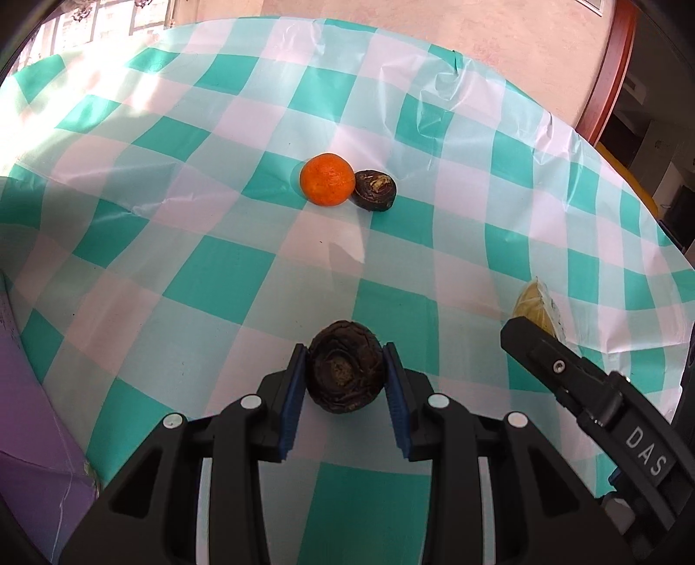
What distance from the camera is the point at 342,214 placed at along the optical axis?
217 mm

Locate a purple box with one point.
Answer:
(29,416)

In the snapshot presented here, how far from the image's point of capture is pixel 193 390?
0.349 feet

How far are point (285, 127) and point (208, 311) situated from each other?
18.9 cm

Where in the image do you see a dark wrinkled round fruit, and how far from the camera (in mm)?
[346,367], 104 mm

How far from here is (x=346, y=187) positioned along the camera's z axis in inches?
7.83

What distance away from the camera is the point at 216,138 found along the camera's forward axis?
0.196m

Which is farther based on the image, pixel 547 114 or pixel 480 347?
pixel 547 114

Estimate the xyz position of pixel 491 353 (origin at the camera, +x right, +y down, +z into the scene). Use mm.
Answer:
(98, 46, 159)

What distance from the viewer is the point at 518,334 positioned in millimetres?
104

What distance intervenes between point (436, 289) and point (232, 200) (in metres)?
0.174

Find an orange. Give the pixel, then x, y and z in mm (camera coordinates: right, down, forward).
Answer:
(326, 178), at (-16, -81, 193)

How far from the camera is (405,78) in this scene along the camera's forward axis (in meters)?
0.202

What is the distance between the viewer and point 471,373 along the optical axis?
5.77 inches

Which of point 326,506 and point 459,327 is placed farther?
point 459,327

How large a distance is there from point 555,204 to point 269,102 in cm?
33.6

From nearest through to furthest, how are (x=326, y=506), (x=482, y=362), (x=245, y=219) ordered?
(x=326, y=506) < (x=482, y=362) < (x=245, y=219)

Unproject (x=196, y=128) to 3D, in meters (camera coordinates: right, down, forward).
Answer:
(-0.139, -0.145, 0.186)

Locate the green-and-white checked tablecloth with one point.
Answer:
[216, 277]

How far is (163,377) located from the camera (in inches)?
4.13

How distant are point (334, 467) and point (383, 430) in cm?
3.0
